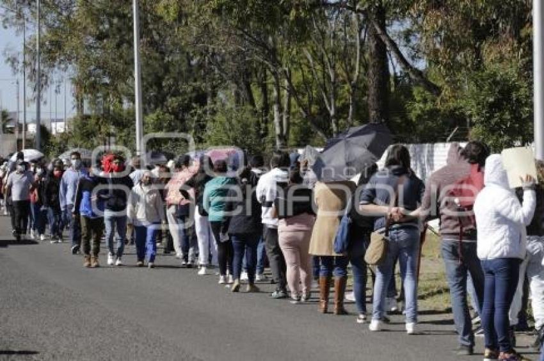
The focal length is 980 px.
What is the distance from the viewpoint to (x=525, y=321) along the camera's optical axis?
1046 cm

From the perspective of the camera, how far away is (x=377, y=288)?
1052 cm

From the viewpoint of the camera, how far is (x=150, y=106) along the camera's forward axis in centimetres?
4450

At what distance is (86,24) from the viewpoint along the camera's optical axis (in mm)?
43625

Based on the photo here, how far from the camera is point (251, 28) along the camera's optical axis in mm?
30109

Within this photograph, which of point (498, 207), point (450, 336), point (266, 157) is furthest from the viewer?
point (266, 157)

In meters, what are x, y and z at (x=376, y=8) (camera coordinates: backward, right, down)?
(-22.70, 2.40, -3.96)

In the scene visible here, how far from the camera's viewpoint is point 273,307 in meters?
12.3

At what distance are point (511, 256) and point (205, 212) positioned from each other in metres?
7.12

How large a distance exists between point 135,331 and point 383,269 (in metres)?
2.70

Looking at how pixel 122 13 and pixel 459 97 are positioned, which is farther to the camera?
pixel 122 13

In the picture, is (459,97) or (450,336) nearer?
(450,336)

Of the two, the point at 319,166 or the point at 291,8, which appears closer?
the point at 319,166

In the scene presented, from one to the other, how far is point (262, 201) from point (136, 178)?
6.01 metres

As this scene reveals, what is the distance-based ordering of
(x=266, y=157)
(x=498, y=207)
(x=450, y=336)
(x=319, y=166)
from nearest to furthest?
(x=498, y=207), (x=450, y=336), (x=319, y=166), (x=266, y=157)

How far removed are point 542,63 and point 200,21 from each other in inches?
846

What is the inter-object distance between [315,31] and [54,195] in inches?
680

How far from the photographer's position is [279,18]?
22906mm

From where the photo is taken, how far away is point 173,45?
4197 cm

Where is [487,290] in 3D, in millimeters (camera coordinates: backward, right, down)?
(-8773, 1918, 983)

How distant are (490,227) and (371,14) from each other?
14971mm

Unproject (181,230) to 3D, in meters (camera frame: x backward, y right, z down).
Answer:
(-17.30, -1.59, 0.88)

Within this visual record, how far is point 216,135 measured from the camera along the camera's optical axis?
3522cm
